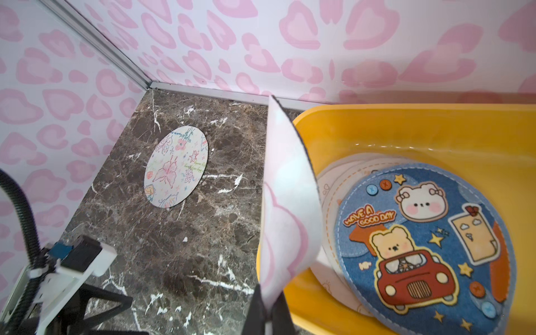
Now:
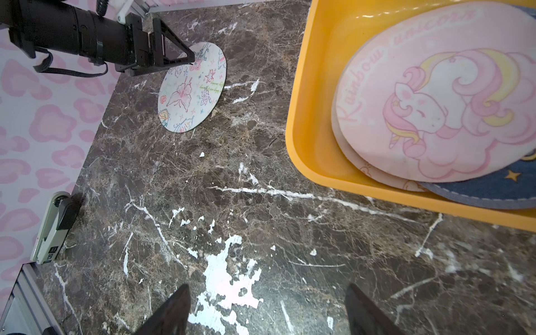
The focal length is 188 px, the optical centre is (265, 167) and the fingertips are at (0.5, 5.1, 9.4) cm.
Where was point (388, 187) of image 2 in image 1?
[344, 307]
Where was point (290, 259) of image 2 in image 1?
out of view
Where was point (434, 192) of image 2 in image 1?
[380, 321]
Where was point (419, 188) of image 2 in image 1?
[369, 314]
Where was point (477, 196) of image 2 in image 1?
[413, 331]
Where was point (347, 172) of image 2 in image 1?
[314, 288]
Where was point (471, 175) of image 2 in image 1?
[408, 310]
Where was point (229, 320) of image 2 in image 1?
out of view
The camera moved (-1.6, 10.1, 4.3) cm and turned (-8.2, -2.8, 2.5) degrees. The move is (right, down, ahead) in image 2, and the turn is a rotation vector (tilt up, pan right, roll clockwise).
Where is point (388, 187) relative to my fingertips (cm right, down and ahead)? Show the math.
Same point in image 1: (344, 307)
Lens distortion: small, but non-square pixels can throw off triangulation
Depth by eye ≈ 20.4 cm
Right of the camera ≈ 13.4 cm
Down from the camera ≈ 2.0 cm
From the fingertips = (right, down, depth) − fingertips = (13.4, 2.0, 20.4) − (0.5, 5.1, 9.4) = (12.9, -3.1, 11.0) cm
Between the fingers? no
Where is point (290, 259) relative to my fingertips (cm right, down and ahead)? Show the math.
Same point in image 1: out of view, so can't triangulate
Depth by eye ≈ 23.8 cm
Right of the camera ≈ 3.2 cm
Down from the camera ≈ 10.9 cm
From the fingertips = (right, down, depth) − fingertips = (3.2, 10.9, 23.8) − (0.5, 5.1, 9.4) = (2.7, 5.8, 14.4) cm
Between the fingers? no
